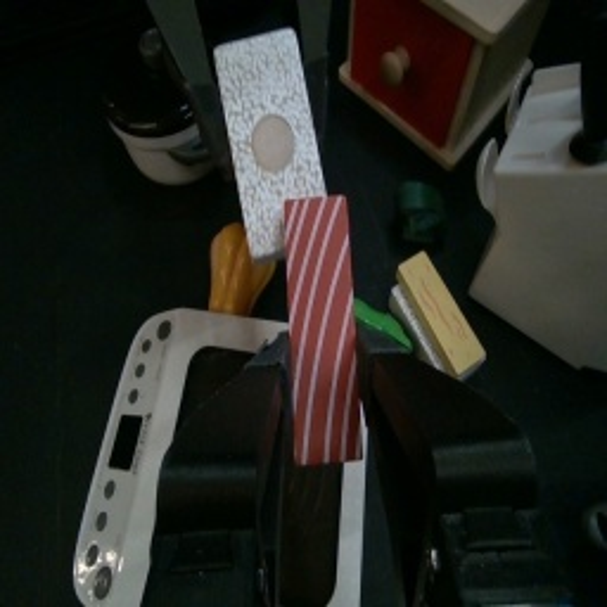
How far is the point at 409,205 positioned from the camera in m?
0.314

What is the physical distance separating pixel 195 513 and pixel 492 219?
0.342 m

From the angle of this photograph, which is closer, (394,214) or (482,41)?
(482,41)

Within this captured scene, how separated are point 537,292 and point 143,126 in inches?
12.87

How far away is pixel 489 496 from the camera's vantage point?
0.072 metres

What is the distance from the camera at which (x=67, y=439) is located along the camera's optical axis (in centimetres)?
28.0

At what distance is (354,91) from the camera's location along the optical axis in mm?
405

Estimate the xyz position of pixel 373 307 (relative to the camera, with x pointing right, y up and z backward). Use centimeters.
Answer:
(5.9, -0.2, -31.3)

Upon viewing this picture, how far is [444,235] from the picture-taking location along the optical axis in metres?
0.332

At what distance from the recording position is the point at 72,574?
245 millimetres

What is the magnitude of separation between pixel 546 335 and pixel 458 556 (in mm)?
264

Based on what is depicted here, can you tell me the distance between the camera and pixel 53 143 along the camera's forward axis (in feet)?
1.342

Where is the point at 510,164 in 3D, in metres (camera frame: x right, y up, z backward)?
(0.127, 0.064, -0.226)

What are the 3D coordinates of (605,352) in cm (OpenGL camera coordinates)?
(21.1, -2.5, -25.6)

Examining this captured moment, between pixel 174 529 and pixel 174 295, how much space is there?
0.885 ft

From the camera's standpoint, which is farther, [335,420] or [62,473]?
[62,473]

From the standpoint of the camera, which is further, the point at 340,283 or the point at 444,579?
the point at 340,283

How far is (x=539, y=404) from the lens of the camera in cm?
27.4

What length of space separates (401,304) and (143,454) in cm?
20.6

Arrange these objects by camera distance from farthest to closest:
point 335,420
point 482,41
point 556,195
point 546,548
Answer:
point 482,41 > point 556,195 > point 335,420 > point 546,548

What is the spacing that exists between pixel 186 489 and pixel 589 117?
223mm

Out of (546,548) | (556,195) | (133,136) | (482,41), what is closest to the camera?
(546,548)

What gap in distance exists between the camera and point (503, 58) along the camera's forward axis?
32.6 centimetres
